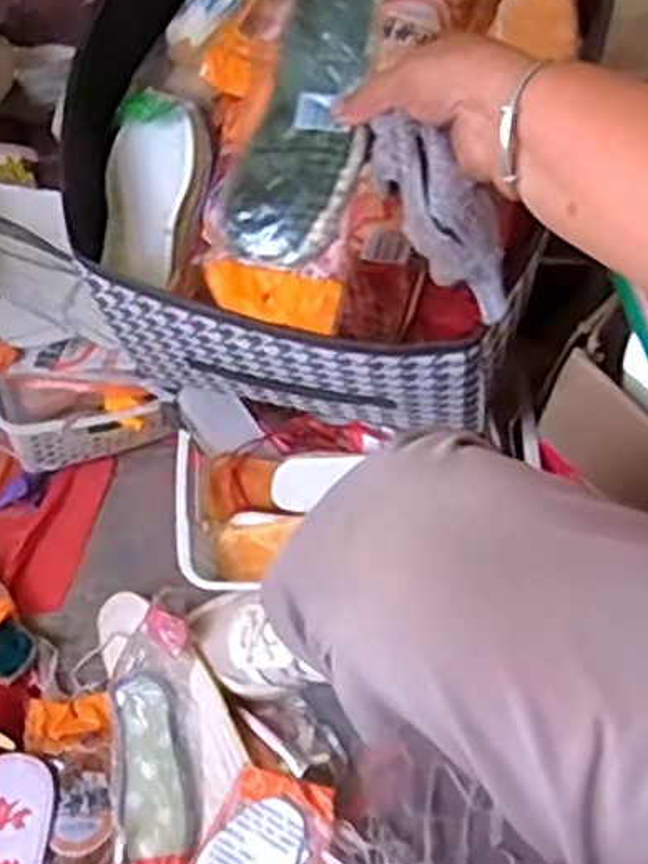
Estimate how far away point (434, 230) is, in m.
0.51
